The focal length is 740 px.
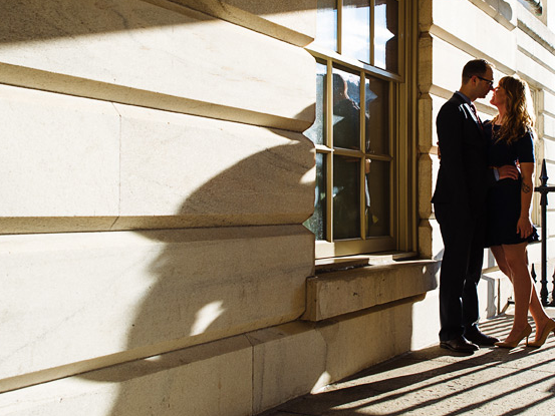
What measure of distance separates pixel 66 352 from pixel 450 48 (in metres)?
4.26

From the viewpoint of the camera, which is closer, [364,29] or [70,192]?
[70,192]

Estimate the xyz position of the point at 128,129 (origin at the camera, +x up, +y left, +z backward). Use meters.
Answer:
(0.31, 0.59, -3.05)

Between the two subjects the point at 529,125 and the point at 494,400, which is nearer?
the point at 494,400

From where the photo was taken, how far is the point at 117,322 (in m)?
3.00

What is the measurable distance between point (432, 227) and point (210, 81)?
2.79 m

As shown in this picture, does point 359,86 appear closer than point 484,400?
No

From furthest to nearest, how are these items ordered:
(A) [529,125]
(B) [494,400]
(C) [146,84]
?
(A) [529,125] → (B) [494,400] → (C) [146,84]

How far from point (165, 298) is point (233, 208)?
58 cm

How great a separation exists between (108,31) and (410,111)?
3178 mm

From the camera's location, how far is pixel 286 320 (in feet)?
13.1

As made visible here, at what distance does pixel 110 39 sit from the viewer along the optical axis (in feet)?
9.78

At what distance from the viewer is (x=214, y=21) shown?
345 centimetres

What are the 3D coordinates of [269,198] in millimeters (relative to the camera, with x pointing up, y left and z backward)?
(45, 38, -3775)

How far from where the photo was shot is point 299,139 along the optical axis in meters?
4.00

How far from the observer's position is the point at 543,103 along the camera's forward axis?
1136cm

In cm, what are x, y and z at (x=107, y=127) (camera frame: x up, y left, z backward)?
(31, 65, -296)

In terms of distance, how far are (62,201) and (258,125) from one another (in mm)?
1257

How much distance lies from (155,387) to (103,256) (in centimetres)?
59

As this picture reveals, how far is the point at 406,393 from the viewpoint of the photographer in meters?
4.01

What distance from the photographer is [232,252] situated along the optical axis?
11.6 feet

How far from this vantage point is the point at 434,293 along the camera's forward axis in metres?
5.62

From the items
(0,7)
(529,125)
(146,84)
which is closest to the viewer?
(0,7)
